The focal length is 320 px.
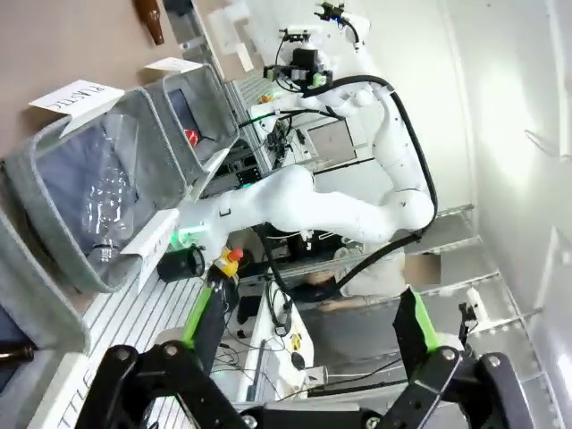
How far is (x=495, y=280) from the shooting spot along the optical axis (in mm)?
2785

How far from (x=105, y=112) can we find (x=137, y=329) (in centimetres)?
46.9

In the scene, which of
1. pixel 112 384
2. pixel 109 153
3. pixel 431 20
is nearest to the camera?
pixel 112 384

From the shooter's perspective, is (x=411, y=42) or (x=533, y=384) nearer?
(x=533, y=384)

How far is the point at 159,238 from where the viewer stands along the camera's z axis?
18.72 inches

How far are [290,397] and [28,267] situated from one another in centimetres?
106.4

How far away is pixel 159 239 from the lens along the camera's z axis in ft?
1.57

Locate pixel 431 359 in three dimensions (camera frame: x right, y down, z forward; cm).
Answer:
(4.6, 4.5, 8.9)

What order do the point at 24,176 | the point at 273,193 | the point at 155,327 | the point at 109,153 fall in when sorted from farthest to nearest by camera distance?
the point at 273,193 → the point at 155,327 → the point at 109,153 → the point at 24,176

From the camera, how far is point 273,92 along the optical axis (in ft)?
8.45

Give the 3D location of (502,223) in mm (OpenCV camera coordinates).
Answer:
(2177, 47, 2753)

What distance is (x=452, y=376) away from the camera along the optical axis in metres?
0.09

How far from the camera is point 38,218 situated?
30.1 cm

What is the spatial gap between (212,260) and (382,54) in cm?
294.8

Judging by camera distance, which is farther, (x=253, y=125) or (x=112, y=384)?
(x=253, y=125)

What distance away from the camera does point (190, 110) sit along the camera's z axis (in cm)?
82.4

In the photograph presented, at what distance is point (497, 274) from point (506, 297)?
31.6 centimetres

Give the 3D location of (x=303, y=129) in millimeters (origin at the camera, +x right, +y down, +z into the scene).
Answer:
(153, -792, 2777)

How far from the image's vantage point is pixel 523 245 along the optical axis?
7.748 ft

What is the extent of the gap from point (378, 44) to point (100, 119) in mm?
3174

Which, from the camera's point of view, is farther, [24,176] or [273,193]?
[273,193]

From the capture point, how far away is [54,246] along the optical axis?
318mm

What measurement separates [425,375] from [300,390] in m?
1.28
